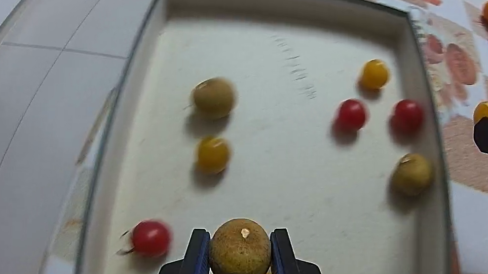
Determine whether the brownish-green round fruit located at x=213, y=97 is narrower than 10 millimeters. No.
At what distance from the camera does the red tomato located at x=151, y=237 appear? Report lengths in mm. 156
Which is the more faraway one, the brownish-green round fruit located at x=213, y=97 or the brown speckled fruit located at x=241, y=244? brownish-green round fruit
